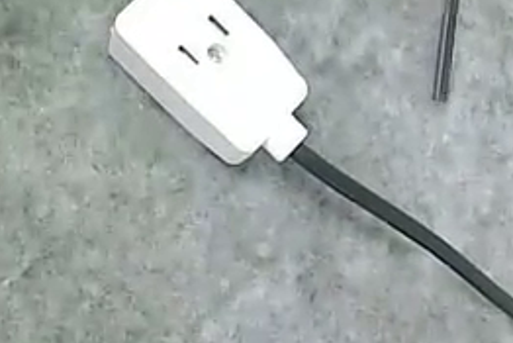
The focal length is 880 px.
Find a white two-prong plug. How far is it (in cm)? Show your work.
Position in the image: (185, 40)
Edge pixels: (173, 115), (260, 28)
Span in pixels = √((260 − 173)² + (115 − 28)²) = 123 px
Physical span ≈ 3.3 cm
Distance from the camera = focal length × physical span ÷ span in pixels = 880 × 3.3 ÷ 123 = 23.6 cm
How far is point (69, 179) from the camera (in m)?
0.236
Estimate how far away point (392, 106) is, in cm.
28.1
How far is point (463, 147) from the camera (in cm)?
29.2
